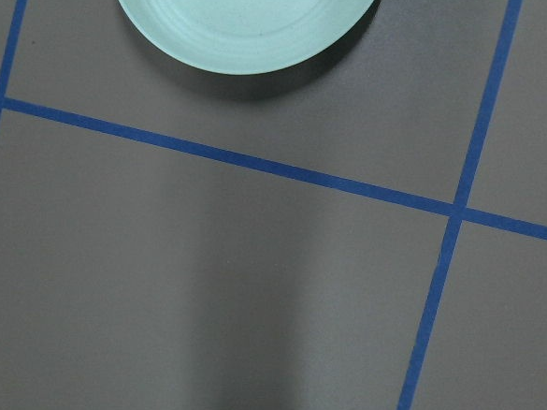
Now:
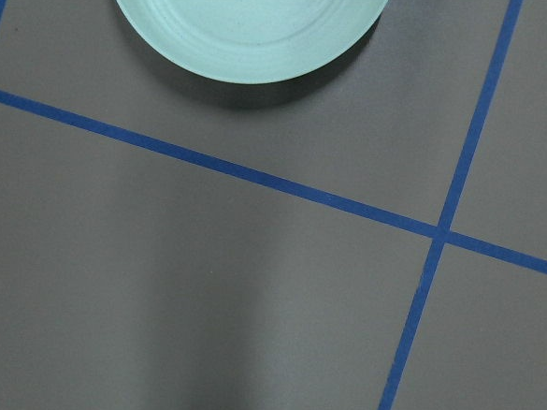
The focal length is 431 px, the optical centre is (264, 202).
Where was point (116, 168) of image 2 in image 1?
[134, 166]
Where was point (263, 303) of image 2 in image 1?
[282, 289]
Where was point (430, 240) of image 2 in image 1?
[447, 218]
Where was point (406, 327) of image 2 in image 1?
[427, 307]
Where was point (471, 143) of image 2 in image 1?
[485, 116]
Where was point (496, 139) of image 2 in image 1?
[510, 111]
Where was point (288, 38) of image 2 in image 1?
[290, 26]
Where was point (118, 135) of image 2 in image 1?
[133, 135]
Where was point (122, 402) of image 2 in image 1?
[154, 389]
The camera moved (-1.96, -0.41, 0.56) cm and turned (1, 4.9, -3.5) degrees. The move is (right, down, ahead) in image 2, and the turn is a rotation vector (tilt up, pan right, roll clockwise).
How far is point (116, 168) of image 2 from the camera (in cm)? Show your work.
Same point in image 1: (134, 166)
Lens distortion: small
Corrected for the turn = (134, 166) rotated by (-1, -4.9, 3.5) degrees = (95, 163)
Parallax in x = 95 - 116 = -21 px
Pixels from centre = 95 - 264 = -169 px
Depth = (focal length × move right - pixels from centre × move ahead) / parallax = (431 × (-1.96) - (-169) × 0.56) / (-21) = (-844.76 - (-94.64)) / (-21) = -750.12 / (-21) = 35.7 cm
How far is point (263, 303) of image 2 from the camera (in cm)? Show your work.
Same point in image 1: (282, 289)
Lens distortion: small
Corrected for the turn = (282, 289) rotated by (-1, -4.9, 3.5) degrees = (240, 297)
Parallax in x = 240 - 263 = -23 px
Pixels from centre = 240 - 264 = -24 px
Depth = (focal length × move right - pixels from centre × move ahead) / parallax = (431 × (-1.96) - (-24) × 0.56) / (-23) = (-844.76 - (-13.44)) / (-23) = -831.32 / (-23) = 36.1 cm
